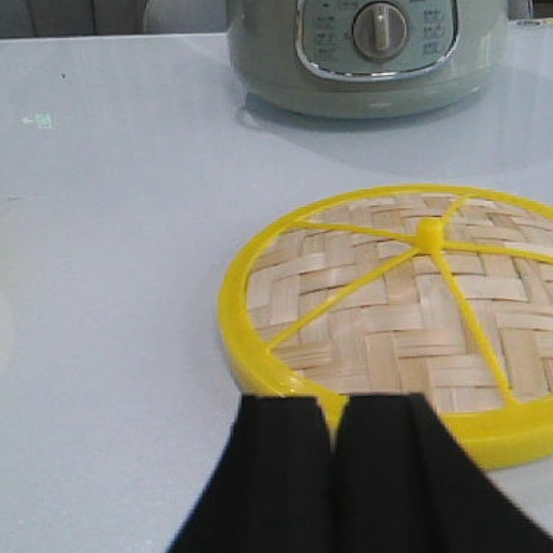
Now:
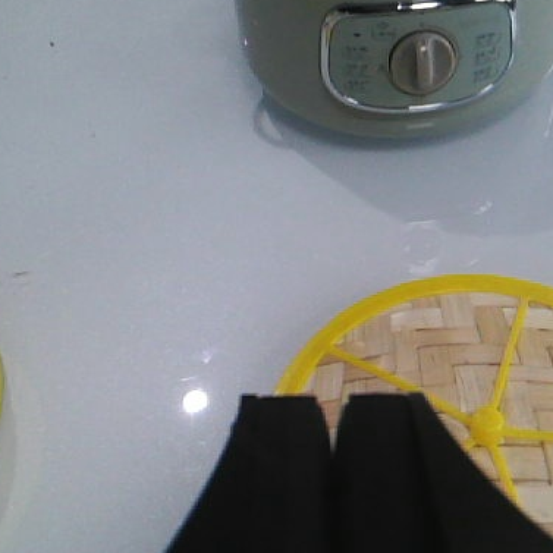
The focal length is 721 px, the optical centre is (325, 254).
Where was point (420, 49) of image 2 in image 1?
[377, 17]
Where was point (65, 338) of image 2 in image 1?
[49, 237]
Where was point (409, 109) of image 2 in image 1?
[371, 76]
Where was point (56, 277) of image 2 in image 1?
[46, 203]
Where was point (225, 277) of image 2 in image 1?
[201, 203]
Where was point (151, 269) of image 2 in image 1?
[135, 198]
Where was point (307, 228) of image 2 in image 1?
[278, 174]
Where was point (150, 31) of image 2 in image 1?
[150, 70]
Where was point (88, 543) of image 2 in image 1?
[54, 360]
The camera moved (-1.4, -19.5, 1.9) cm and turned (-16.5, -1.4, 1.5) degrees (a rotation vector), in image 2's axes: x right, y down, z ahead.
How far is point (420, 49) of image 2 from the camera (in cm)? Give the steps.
In image 1: (377, 17)
Lens distortion: small
Corrected for the turn = (377, 17) rotated by (16.5, 1.4, -1.5) degrees = (394, -248)
Disparity in y = -248 − 49 = -297 px
Pixels from centre = -248 − 254 = -502 px
Depth = (focal length × move down − pixels from centre × move ahead) ÷ disparity = (721 × (-19.5) − (-502) × 1.9) ÷ (-297) = (-14059.5 − (-953.8)) ÷ (-297) = -13105.7 ÷ (-297) = 44.1 cm
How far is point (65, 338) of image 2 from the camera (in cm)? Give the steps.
In image 1: (49, 237)
Lens distortion: small
Corrected for the turn = (49, 237) rotated by (16.5, 1.4, -1.5) degrees = (53, 31)
Disparity in y = 31 − 338 = -307 px
Pixels from centre = 31 − 254 = -223 px
Depth = (focal length × move down − pixels from centre × move ahead) ÷ disparity = (721 × (-19.5) − (-223) × 1.9) ÷ (-307) = (-14059.5 − (-423.7)) ÷ (-307) = -13635.8 ÷ (-307) = 44.4 cm
